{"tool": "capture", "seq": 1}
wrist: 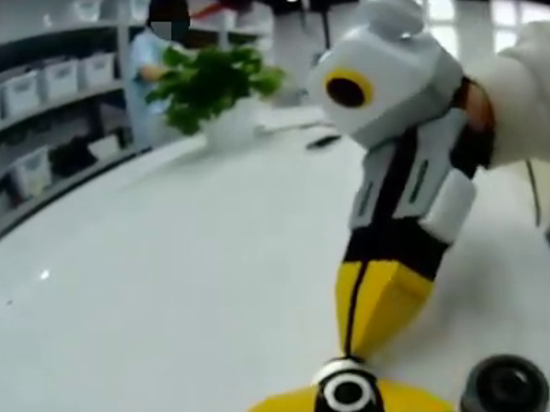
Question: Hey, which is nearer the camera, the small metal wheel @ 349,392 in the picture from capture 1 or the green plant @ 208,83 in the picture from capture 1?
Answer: the small metal wheel

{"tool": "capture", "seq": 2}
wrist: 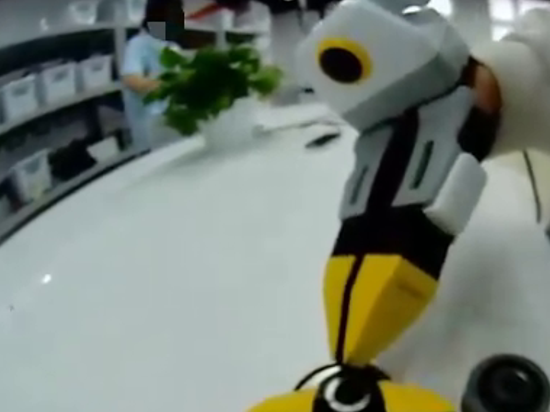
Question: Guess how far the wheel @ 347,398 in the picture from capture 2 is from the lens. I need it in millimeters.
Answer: 108 millimeters

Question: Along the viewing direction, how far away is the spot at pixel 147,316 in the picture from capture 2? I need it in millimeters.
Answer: 223 millimeters

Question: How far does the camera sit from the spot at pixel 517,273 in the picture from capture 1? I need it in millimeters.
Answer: 172 millimeters

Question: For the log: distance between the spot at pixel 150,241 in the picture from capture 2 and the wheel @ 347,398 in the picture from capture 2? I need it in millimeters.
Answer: 316 millimeters

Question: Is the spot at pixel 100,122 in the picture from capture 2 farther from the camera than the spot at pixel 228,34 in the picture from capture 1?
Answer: no

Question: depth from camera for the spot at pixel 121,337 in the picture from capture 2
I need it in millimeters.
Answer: 205 millimeters

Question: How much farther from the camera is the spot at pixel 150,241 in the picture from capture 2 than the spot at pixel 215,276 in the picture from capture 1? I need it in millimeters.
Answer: 106 millimeters

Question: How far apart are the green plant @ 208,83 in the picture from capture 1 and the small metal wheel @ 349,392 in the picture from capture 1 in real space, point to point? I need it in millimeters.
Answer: 728 millimeters

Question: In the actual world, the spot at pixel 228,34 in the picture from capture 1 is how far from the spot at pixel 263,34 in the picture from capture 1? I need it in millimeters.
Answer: 875 millimeters

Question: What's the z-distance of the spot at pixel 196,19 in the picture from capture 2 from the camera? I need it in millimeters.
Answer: 3310 millimeters

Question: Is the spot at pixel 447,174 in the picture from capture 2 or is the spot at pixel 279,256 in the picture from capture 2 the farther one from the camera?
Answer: the spot at pixel 279,256 in the picture from capture 2

